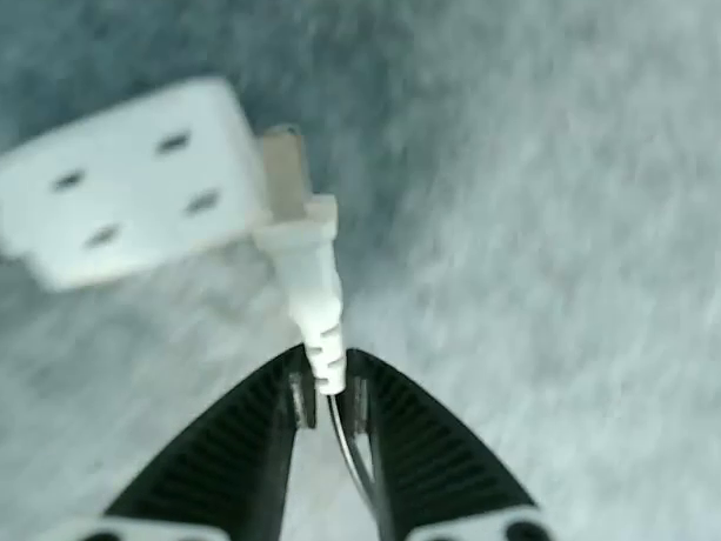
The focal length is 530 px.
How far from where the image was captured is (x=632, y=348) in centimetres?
15.2

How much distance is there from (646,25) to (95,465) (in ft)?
0.634

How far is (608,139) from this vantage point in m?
0.127

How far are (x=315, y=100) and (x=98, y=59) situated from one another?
0.048m

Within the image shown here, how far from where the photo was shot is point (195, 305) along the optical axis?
0.145 meters

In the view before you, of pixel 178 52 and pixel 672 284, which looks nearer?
pixel 178 52

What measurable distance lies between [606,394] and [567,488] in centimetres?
3.8

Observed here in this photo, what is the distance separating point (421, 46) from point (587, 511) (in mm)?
156

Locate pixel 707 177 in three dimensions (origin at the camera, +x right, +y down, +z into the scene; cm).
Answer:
(8.7, -2.3, 13.1)

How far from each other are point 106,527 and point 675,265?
142 mm

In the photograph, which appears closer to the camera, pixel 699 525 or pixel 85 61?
pixel 85 61

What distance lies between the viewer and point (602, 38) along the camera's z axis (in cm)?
11.8

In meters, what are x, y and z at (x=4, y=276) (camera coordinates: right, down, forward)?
(-0.093, 0.002, 0.141)

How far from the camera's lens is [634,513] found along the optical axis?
0.178m

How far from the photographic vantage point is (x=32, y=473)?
0.559ft

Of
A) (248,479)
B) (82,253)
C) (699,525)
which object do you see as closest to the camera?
(248,479)

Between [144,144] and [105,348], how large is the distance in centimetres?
6.9

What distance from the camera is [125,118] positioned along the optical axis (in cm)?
10.6

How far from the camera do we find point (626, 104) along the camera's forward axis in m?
0.124

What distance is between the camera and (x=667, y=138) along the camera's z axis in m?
0.127

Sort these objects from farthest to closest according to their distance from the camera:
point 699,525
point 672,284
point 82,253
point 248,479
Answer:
point 699,525 > point 672,284 > point 82,253 > point 248,479

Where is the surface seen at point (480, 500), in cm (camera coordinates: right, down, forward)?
(1.8, 3.5, 8.2)
